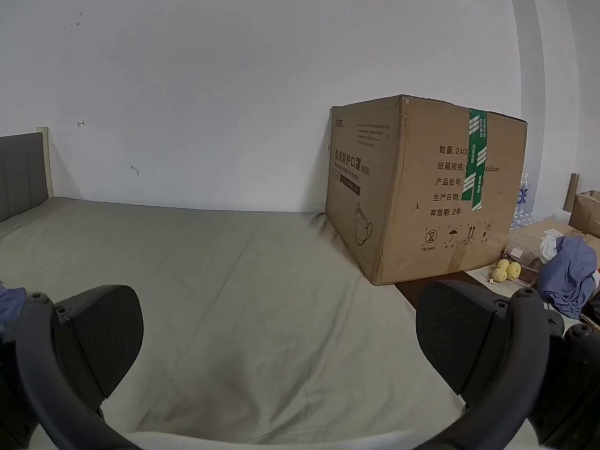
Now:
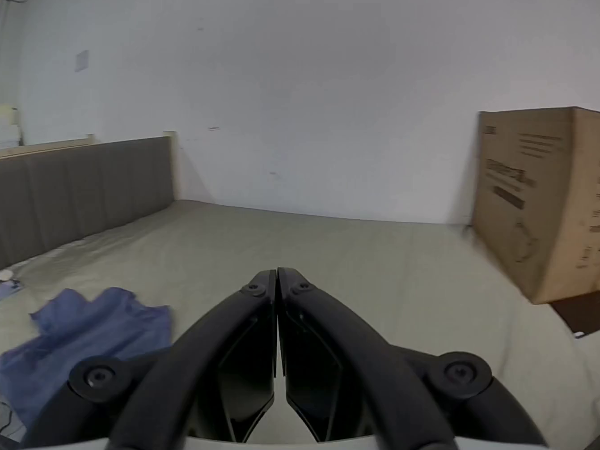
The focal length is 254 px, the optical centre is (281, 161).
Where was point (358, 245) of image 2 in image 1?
[203, 233]
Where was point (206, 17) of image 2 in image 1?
[84, 12]
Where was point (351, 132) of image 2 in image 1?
[202, 127]
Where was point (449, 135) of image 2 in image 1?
[299, 128]
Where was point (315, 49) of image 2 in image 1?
[174, 47]
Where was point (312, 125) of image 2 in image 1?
[167, 120]
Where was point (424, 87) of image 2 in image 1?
[274, 84]
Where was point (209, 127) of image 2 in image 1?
[76, 123]
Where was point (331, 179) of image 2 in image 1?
[185, 172]
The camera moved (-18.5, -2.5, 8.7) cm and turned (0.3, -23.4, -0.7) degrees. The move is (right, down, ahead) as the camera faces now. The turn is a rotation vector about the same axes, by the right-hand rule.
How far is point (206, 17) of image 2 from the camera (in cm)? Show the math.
Same point in image 1: (84, 12)
Lens distortion: too large to triangulate
Depth ≈ 119.7 cm
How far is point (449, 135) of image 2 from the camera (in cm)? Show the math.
Same point in image 1: (299, 128)
Lens distortion: too large to triangulate
Depth ≈ 92.7 cm
